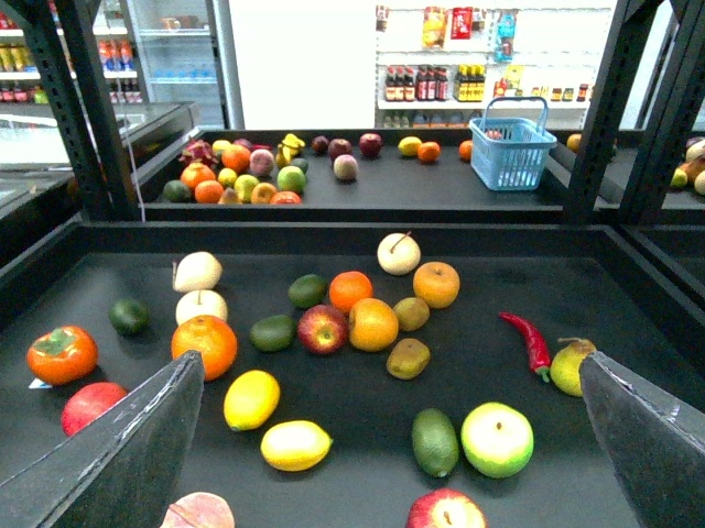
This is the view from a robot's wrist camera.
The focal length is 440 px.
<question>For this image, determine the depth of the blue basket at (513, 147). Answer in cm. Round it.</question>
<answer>126</answer>
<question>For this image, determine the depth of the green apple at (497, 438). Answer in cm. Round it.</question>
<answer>52</answer>
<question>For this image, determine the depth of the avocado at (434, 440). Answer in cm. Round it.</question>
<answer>53</answer>
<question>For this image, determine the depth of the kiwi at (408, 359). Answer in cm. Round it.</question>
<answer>66</answer>
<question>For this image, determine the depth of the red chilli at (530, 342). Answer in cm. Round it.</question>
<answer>72</answer>
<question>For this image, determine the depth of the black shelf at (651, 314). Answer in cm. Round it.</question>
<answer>80</answer>
